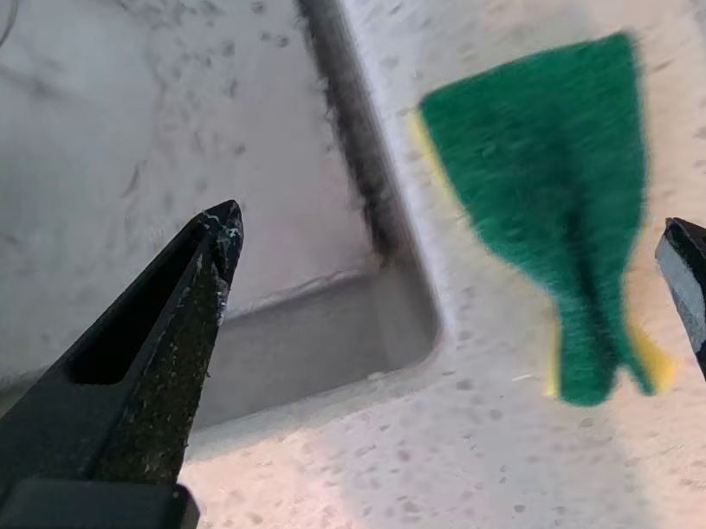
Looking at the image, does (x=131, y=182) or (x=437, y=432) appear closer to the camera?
(x=437, y=432)

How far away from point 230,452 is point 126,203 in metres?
0.252

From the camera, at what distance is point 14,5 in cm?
37.5

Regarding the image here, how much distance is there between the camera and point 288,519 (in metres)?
0.171

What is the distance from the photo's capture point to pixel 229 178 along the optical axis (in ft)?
1.228

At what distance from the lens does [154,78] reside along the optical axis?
1.222 feet

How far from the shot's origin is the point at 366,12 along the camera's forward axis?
0.163 m

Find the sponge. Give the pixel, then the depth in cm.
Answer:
(549, 190), 14.4 cm

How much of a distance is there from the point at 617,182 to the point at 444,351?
69 millimetres

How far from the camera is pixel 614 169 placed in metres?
0.140

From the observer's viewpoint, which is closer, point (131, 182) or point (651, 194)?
point (651, 194)

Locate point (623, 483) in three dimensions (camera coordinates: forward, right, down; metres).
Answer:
(0.163, 0.082, 0.066)

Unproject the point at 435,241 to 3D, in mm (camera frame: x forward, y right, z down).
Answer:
(164, 25, -7)

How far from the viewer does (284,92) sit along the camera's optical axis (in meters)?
0.368

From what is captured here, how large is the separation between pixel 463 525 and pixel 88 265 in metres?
0.308

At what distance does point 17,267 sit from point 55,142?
8.5 centimetres

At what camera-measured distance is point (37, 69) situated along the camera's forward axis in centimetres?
37.6
